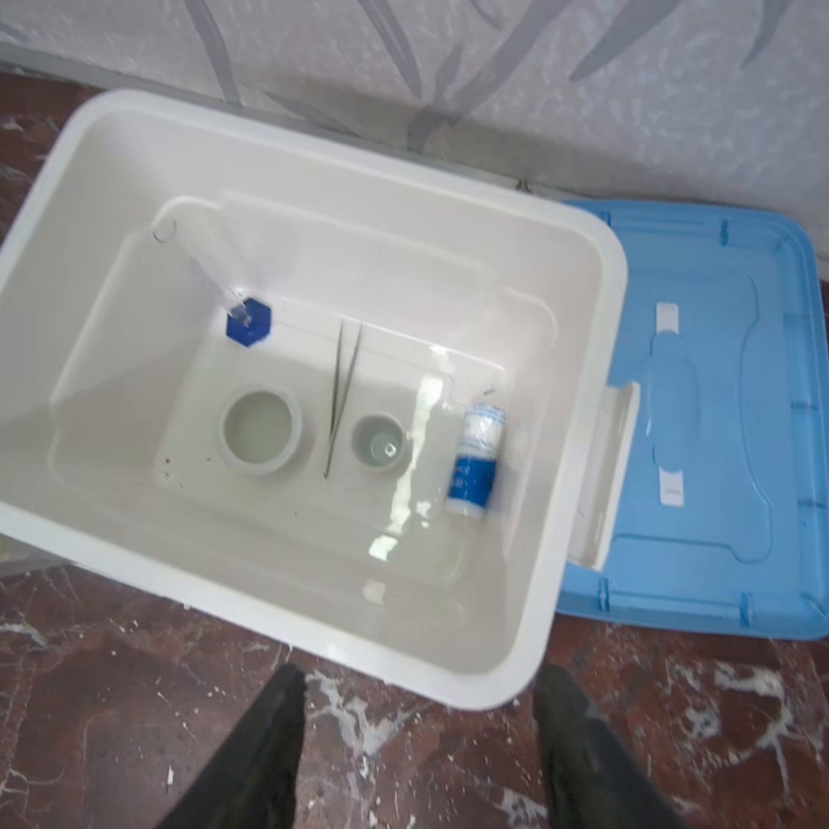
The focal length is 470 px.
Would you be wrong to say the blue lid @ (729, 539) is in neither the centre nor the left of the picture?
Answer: no
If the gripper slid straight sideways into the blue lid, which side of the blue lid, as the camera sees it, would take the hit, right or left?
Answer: left
